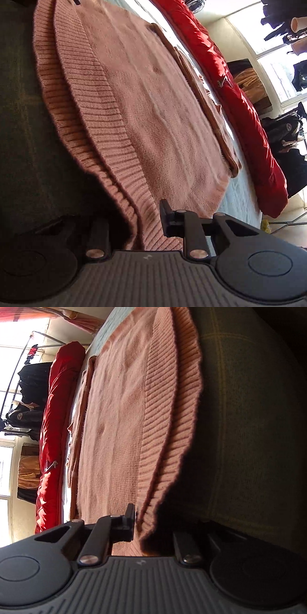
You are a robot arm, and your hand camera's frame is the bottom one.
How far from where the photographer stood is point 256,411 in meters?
0.10

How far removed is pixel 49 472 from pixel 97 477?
0.65 m

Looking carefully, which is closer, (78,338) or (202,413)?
(202,413)

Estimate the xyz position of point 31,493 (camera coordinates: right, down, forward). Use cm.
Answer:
(-129.8, 35.4, 153.1)

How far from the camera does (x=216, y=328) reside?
0.12 m

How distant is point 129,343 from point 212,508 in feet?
0.90

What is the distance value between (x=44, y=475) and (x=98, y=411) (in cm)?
68.4

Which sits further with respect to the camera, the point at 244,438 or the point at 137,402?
the point at 137,402

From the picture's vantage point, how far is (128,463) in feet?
0.62

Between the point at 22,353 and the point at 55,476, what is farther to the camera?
the point at 22,353

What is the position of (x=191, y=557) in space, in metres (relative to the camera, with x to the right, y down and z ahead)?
(0.015, 0.038, 0.061)

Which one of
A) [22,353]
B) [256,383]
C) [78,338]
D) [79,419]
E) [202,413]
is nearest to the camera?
[256,383]

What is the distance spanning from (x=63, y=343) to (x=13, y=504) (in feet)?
7.80

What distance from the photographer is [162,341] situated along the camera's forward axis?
0.524 feet

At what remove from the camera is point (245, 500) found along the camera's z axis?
0.10 metres

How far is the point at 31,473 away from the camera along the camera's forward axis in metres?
1.52

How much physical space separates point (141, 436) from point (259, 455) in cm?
11.5

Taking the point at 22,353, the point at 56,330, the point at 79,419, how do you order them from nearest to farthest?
the point at 79,419 → the point at 22,353 → the point at 56,330

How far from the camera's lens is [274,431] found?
88mm

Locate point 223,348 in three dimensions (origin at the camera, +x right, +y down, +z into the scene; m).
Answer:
(0.060, -0.093, 0.116)

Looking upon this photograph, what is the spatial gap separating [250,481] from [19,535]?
281.9 cm

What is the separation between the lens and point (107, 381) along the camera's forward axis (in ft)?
1.00

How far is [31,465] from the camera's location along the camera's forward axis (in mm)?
1526
